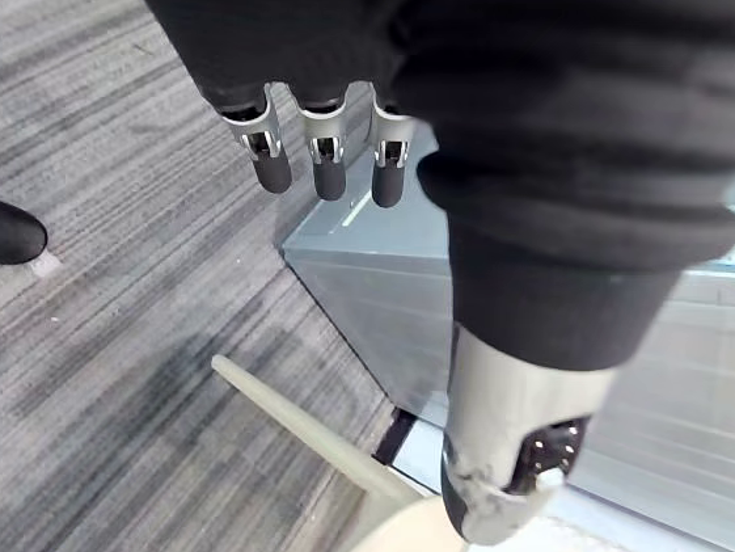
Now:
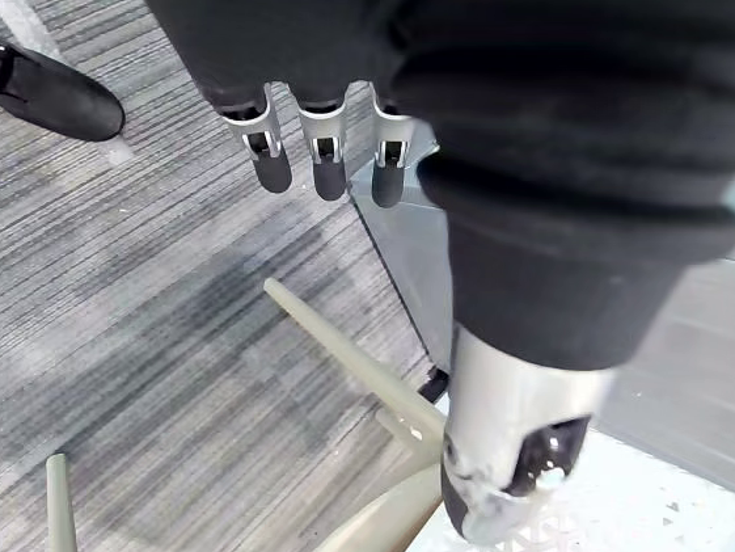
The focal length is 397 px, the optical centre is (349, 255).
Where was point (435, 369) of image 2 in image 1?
[397, 409]
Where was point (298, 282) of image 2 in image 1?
[246, 353]
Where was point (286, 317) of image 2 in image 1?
[238, 392]
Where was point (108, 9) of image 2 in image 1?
[19, 134]
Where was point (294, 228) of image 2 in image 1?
[234, 302]
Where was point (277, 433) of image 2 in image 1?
[247, 511]
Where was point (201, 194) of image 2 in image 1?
[134, 288]
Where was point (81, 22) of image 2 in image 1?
out of view
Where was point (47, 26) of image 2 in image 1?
out of view
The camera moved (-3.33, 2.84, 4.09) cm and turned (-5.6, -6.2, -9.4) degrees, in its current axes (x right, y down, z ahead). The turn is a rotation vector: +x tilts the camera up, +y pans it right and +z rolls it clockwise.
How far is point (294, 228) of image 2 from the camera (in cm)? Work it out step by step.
In image 1: (234, 302)
Lens distortion: small
Corrected for the turn = (234, 302) rotated by (5.6, 6.2, 9.4) degrees = (277, 247)
Disparity in y = 247 - 228 = 19 px
Pixels from centre = 247 - 255 = -8 px
Depth = (focal length * move down - pixels from centre * move ahead) / disparity = (397 * 2.84 - (-8) * 4.09) / 19 = (1127.48 - (-32.72)) / 19 = 1160.2 / 19 = 61.1 cm
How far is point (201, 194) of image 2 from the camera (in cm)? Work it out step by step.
In image 1: (134, 288)
Lens distortion: small
Corrected for the turn = (134, 288) rotated by (5.6, 6.2, 9.4) degrees = (187, 218)
Disparity in y = 218 - 194 = 24 px
Pixels from centre = 218 - 255 = -37 px
Depth = (focal length * move down - pixels from centre * move ahead) / disparity = (397 * 2.84 - (-37) * 4.09) / 24 = (1127.48 - (-151.33)) / 24 = 1278.81 / 24 = 53.3 cm
